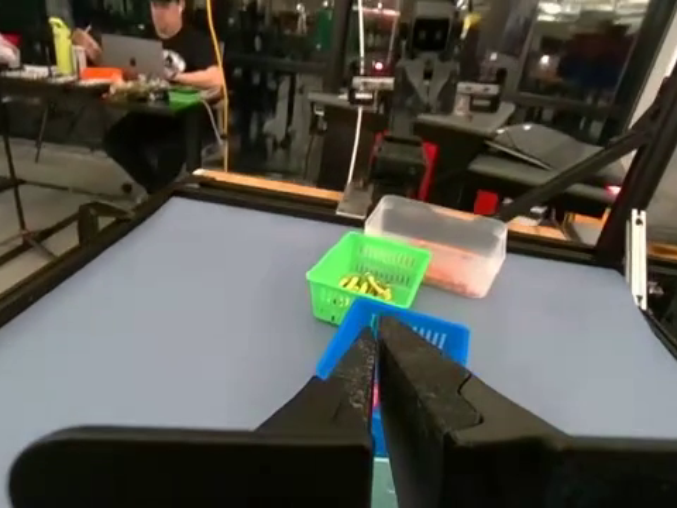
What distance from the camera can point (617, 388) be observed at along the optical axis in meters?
0.48

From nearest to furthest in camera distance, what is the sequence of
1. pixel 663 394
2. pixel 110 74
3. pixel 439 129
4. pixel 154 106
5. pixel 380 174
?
1. pixel 663 394
2. pixel 380 174
3. pixel 439 129
4. pixel 154 106
5. pixel 110 74

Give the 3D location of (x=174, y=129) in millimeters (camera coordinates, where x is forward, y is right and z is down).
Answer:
(2209, -809, -612)

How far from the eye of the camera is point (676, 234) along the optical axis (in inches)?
48.17

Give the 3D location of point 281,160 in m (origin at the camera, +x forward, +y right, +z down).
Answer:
(3.585, -0.454, -0.736)

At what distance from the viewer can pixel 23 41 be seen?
2416 mm

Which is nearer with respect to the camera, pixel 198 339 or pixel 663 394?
pixel 198 339

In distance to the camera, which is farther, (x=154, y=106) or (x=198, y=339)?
(x=154, y=106)

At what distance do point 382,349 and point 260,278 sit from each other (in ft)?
1.63

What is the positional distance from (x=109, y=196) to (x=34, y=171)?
2.213 feet

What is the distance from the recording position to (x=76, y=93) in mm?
1820

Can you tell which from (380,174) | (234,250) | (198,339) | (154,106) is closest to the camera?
(198,339)

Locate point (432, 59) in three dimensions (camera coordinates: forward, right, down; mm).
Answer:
(526, 106, -221)

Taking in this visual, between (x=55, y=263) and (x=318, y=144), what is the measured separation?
82.5 centimetres

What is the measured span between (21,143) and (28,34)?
1.15 metres

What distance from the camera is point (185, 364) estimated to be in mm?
414

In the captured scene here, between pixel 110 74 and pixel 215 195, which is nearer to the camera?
pixel 215 195

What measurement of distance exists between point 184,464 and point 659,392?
1.925 feet

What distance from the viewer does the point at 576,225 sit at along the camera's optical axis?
3.186 ft

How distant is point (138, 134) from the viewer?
93.37 inches

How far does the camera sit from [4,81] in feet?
5.99

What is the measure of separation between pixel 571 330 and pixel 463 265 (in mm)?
153

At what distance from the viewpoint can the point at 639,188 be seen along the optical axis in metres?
0.68
